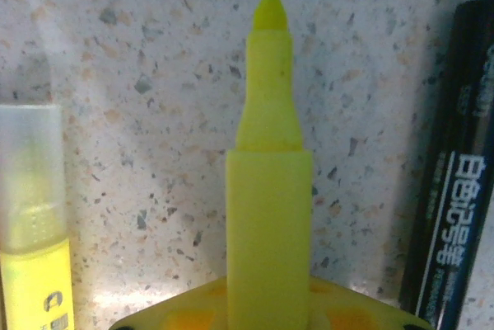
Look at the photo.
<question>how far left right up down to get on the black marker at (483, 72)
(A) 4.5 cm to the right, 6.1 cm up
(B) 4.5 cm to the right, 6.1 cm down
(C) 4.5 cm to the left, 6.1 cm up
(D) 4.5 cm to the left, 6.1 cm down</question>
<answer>A</answer>
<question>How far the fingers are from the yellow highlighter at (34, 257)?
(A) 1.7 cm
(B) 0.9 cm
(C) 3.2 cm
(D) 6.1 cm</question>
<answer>D</answer>
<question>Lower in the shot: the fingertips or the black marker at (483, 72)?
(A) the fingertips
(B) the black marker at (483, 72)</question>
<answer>A</answer>
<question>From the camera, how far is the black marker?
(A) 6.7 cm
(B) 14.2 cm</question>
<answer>A</answer>
